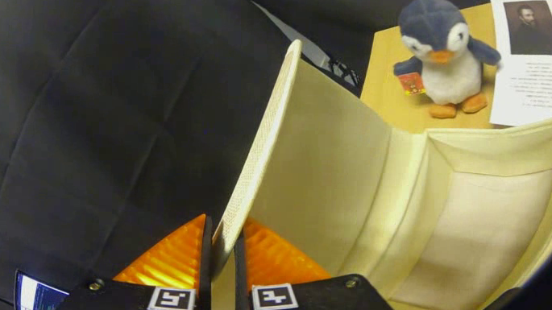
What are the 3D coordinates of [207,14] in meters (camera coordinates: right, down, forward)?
(-0.202, -0.506, 0.700)

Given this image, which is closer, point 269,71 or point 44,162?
point 44,162

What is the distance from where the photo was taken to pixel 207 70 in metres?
0.750

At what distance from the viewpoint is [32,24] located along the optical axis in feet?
1.436

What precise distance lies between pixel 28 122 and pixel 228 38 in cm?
69.8

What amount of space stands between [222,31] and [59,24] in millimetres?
533

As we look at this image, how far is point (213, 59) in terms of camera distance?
0.752 meters

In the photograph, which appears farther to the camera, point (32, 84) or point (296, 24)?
point (296, 24)

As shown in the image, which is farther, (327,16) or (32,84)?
(327,16)

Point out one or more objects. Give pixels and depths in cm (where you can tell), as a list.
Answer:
- small lit screen (38, 299)
- storage box (473, 215)
- plush penguin (441, 54): 27.7 cm
- portrait (533, 62)
- wooden table (384, 86): 57.9 cm

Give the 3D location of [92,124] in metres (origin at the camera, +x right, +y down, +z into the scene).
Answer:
(-0.513, -0.082, 0.612)

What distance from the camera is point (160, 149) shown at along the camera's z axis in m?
0.729

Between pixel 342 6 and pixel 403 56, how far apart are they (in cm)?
27.2

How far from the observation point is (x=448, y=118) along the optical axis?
409mm

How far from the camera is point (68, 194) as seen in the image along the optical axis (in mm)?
595

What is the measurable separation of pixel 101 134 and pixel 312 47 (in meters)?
0.810

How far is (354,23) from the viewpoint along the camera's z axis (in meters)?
0.716

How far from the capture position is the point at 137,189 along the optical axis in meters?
0.709
